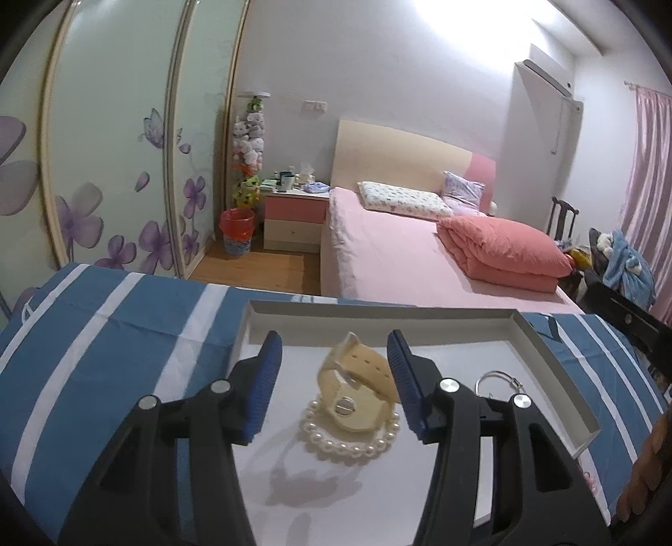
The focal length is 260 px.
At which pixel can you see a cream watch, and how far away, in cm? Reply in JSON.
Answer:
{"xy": [357, 391], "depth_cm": 18.6}

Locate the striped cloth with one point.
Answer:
[105,349]

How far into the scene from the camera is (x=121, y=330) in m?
0.19

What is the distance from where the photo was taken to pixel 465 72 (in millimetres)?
1506

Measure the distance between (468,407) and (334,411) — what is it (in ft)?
0.43

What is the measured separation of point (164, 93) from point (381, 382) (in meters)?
1.43

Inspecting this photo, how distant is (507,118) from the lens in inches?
66.91

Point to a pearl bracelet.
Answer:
(349, 445)

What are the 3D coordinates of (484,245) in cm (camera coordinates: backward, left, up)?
(-98.0, -64.8, 12.6)

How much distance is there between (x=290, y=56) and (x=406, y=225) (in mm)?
1593

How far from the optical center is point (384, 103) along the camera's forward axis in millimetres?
1693

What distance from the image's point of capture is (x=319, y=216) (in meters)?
1.78

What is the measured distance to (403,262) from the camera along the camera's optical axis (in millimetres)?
1094

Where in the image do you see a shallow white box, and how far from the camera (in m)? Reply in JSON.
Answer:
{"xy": [543, 351], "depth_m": 0.220}

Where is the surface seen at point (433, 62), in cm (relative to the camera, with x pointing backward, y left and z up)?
(-148.1, -81.6, 175.7)

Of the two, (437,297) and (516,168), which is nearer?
(437,297)

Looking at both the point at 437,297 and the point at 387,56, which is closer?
the point at 437,297

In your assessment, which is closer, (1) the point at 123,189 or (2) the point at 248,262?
(1) the point at 123,189

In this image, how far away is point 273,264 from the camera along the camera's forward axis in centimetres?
174.9

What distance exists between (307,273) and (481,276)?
108.5cm

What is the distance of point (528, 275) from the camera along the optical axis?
1.02 m

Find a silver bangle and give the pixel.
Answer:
(498, 380)
